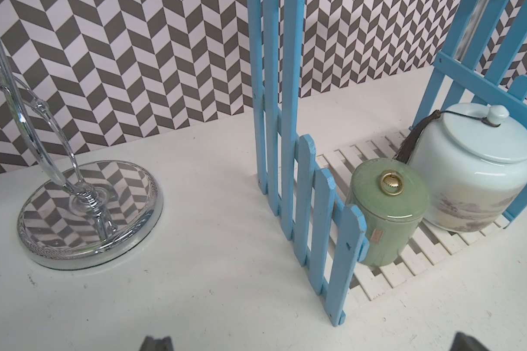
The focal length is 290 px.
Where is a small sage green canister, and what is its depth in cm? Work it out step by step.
Pixel: (389, 194)
Edges: (376, 159), (401, 250)
Apparent size = √((401 − 376)² + (250 − 159)²) = 94 px
Real size ≈ 9.8 cm
Distance from the camera = focal length × real size ÷ apparent size = 290 × 9.8 ÷ 94 = 30.2 cm
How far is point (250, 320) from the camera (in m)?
0.296
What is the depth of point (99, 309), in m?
0.289
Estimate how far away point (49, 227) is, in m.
0.318
